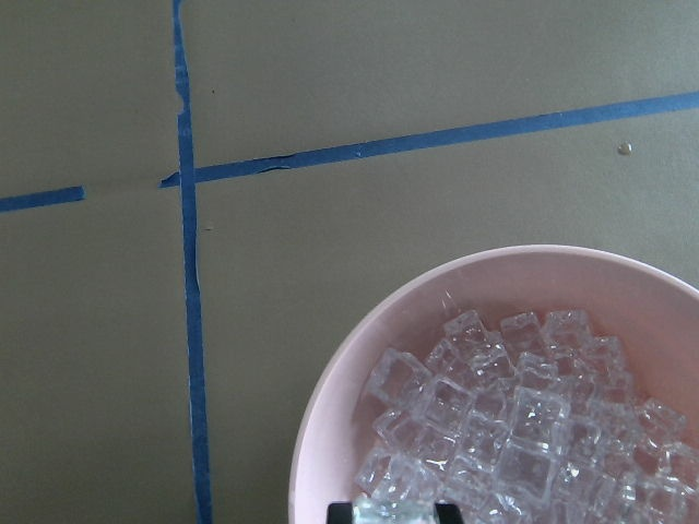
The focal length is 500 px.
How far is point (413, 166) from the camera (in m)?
0.322
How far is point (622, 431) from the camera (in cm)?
24.3
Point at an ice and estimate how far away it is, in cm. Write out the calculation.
Pixel: (399, 377)
Edges: (382, 401), (413, 356)
Apparent span = √((413 − 382)² + (401 − 356)²) = 55 px
Real span ≈ 2.8 cm
Depth = focal length × real span / apparent span = 500 × 2.8 / 55 = 25.5 cm
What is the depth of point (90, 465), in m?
0.308
